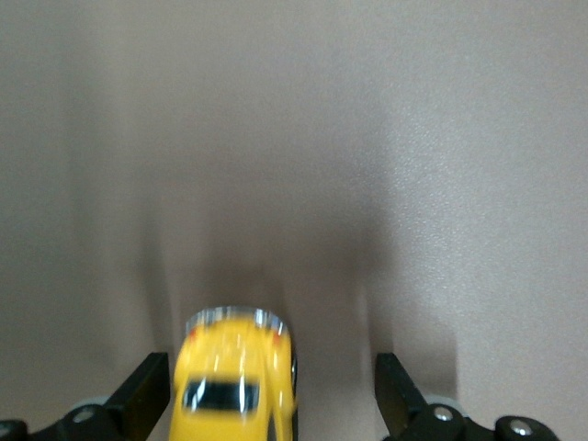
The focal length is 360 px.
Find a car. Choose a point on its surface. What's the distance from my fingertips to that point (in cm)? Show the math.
Where the fingertips would meet: at (274, 359), depth ≈ 16.4 cm
Car: at (235, 372), depth ≈ 11.9 cm
Forward = object depth - fingertip depth = 11.9 - 16.4 = -4.5 cm
Right of the fingertips ≈ -1.0 cm
Down from the fingertips ≈ -1.3 cm
Total distance = √(forward² + right² + down²) = √((-4.5)² + (-1.0)² + (-1.3)²) = 4.8 cm
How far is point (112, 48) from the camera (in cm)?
14.9
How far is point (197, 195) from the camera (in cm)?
14.8
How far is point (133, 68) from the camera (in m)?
0.149
